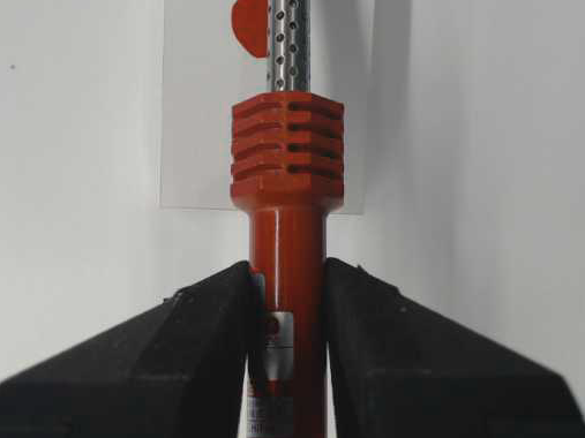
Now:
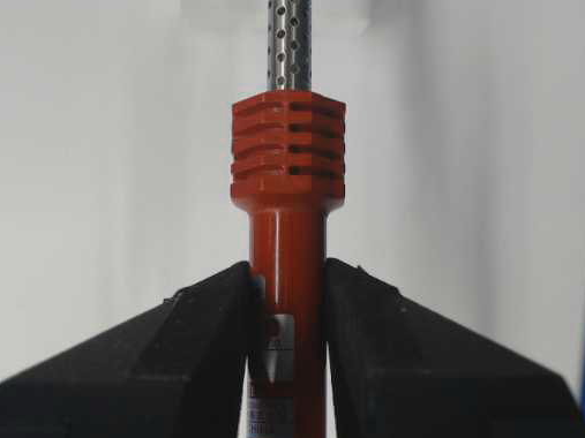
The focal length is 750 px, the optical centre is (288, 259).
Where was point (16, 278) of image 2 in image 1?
out of view
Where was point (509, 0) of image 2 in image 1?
[530, 164]
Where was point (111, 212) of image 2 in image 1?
hidden
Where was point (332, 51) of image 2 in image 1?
[342, 219]
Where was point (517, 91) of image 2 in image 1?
[539, 257]
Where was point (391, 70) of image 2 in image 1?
[405, 238]
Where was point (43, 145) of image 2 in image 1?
[35, 322]
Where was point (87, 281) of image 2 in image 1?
out of view
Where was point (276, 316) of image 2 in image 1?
moved
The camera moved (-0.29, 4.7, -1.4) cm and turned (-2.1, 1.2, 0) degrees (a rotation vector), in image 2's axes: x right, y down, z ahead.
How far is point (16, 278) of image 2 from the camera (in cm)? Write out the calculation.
In image 1: out of view, so can't triangulate
Depth by eye ≈ 24.5 cm
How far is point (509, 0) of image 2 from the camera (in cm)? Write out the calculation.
In image 1: (530, 164)
Lens distortion: small
With the camera's turn undone = (530, 164) rotated by (2.1, -1.2, 0) degrees = (514, 137)
Shift in y = 137 − 0 = 137 px
Pixels from centre = 137 − 259 = -122 px
Depth = (focal length × move down − pixels from centre × move ahead) / shift = (750 × 4.7 − (-122) × (-1.4)) / 137 = (3525 − 170.8) / 137 = 3354.2 / 137 = 24.5 cm
